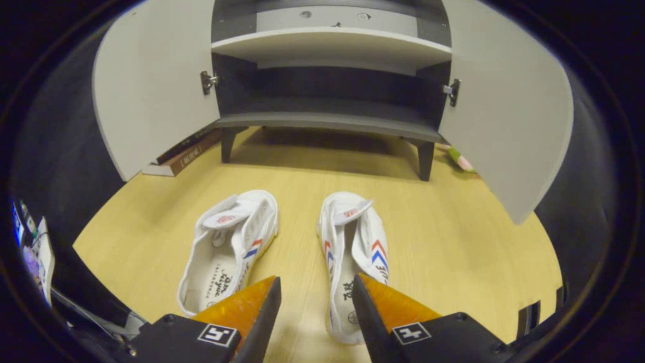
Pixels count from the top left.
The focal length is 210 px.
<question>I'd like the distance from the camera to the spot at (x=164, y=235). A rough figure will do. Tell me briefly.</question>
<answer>25 centimeters.</answer>
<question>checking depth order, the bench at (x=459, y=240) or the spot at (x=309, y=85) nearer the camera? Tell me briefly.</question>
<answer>Should be the bench at (x=459, y=240).</answer>
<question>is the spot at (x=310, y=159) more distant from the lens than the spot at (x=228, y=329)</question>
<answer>Yes</answer>
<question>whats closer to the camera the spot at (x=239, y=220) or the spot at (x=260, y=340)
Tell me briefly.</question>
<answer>The spot at (x=260, y=340), by the look of it.</answer>
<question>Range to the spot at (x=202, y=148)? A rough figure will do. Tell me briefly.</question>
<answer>Close to 51 centimeters.</answer>
